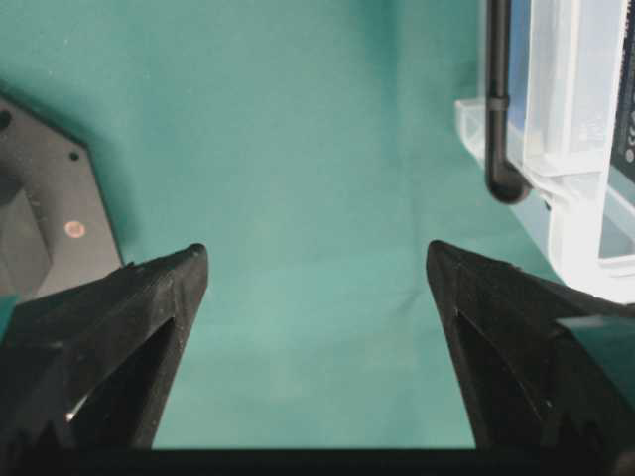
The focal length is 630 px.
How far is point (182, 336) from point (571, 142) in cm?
14.4

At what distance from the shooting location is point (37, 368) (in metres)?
0.091

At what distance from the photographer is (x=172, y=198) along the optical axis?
15.16 inches

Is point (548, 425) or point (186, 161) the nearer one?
point (548, 425)

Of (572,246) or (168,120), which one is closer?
(572,246)

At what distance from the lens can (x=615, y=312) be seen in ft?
0.349

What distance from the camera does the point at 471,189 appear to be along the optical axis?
397mm

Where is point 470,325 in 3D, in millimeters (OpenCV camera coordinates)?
(36, 20, 139)

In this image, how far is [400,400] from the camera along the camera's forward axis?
0.479 meters

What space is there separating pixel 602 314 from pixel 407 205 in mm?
297

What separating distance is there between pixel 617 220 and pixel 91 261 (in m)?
0.291

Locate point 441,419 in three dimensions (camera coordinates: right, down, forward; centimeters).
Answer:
(10.4, 14.5, 49.1)

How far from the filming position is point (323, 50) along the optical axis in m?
0.349

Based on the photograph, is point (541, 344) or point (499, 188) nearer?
point (541, 344)

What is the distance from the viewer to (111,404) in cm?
13.0

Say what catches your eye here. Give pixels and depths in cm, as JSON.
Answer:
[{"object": "green worktop", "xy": [297, 149], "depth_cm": 37.5}]

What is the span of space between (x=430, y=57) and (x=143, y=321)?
276 millimetres

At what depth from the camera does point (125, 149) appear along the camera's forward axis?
0.368 m
